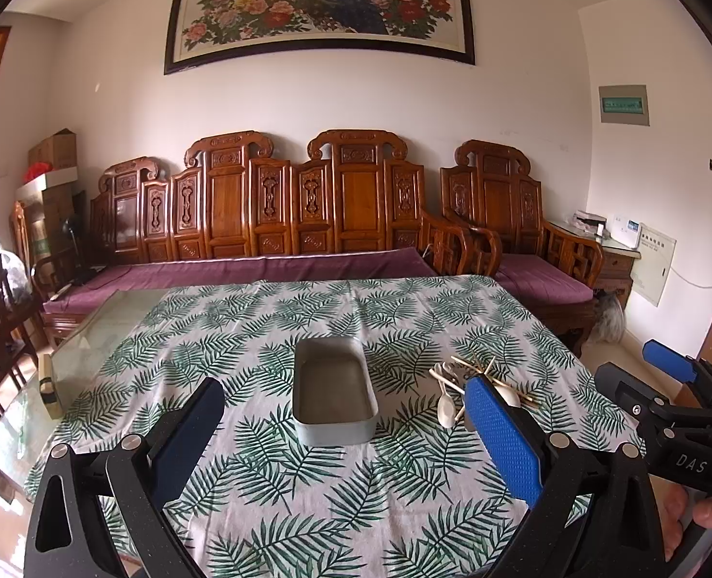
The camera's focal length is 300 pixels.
Ranking the spot at pixel (251,251) and the spot at pixel (568,319) by depth, the farther comes out as the spot at pixel (251,251).
The spot at pixel (413,161) is at a depth of 1.50 m.
The depth at the spot at pixel (531,176) is 1.54 m.
The range from the camera to the spot at pixel (135,139) is 1.25 m.
The real-world distance between the spot at pixel (251,251) and the spot at pixel (413,161) is approximately 1.00 m.
In this image, the depth of the spot at pixel (395,303) is roughly 0.79 m.
